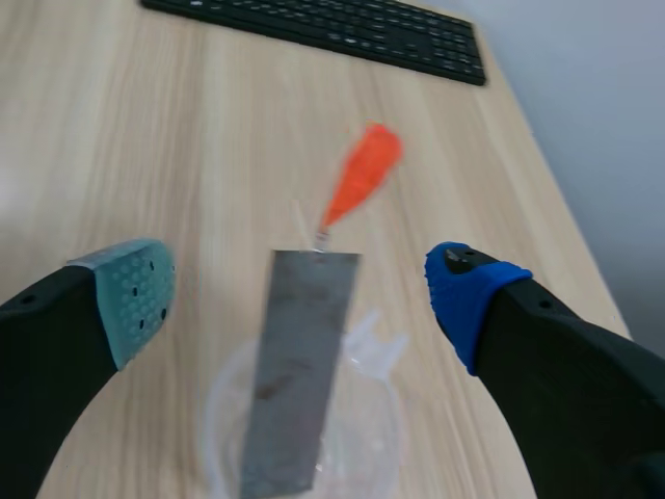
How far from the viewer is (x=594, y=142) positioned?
616 millimetres

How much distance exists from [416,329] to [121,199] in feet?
0.799

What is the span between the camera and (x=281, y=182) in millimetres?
351

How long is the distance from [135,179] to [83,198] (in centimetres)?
3.8

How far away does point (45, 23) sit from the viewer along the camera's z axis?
14.06 inches

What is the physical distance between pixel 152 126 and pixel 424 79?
0.320m

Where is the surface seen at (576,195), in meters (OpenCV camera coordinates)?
(0.401, -0.087, 0.681)

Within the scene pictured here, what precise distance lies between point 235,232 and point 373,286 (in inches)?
4.58

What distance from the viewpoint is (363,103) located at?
1.430 ft

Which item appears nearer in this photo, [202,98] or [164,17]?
[202,98]

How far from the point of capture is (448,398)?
0.299 meters

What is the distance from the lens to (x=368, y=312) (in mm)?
314

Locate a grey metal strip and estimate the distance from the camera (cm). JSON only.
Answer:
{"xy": [301, 365], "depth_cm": 20.1}

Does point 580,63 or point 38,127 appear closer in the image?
point 38,127

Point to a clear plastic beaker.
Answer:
[378,442]

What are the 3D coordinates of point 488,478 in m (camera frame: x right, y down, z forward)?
(0.104, 0.160, 0.278)

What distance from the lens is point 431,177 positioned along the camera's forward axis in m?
0.412

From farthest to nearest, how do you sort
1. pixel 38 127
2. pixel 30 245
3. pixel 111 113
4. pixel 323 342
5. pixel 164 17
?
pixel 164 17 → pixel 111 113 → pixel 38 127 → pixel 30 245 → pixel 323 342

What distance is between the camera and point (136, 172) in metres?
0.313
